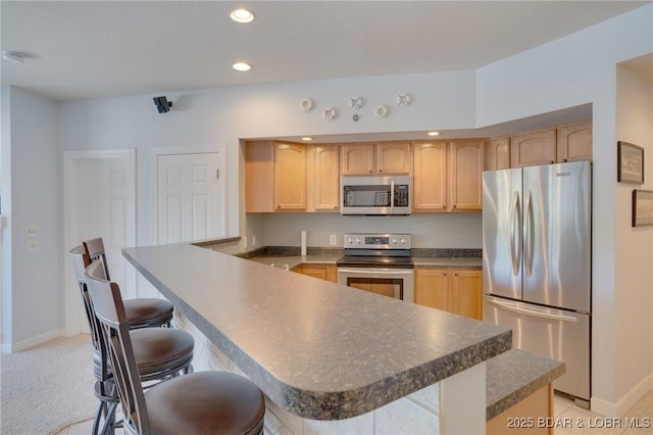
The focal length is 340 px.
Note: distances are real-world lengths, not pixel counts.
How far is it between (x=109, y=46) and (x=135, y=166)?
1500mm

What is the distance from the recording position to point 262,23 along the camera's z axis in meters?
2.41

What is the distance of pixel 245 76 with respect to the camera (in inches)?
133

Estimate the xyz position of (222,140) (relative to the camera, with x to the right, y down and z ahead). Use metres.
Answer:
(-1.13, -0.84, 3.74)

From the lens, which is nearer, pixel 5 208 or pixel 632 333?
pixel 632 333

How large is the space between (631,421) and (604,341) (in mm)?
540

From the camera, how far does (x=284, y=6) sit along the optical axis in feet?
7.25

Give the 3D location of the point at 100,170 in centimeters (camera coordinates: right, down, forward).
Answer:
(-265, -56, 402)

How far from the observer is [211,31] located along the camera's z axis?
98.2 inches

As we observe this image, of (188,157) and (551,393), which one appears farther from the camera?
(188,157)

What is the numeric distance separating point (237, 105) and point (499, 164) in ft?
9.27

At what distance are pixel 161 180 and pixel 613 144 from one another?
162 inches

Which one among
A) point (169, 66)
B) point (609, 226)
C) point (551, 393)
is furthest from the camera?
point (169, 66)

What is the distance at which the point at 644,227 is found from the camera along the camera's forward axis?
103 inches

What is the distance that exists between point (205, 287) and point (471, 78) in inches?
125

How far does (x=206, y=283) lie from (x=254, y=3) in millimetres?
1845

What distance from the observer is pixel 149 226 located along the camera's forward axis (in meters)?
3.89

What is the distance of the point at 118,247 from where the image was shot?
3.99 m

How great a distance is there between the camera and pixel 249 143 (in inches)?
153

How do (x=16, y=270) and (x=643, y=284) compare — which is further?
(x=16, y=270)

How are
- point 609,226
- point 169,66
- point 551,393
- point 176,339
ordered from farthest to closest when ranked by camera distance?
point 169,66 > point 609,226 > point 176,339 > point 551,393

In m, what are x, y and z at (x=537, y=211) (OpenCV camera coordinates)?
(1.67, -0.04, 2.71)

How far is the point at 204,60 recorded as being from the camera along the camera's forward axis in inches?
118
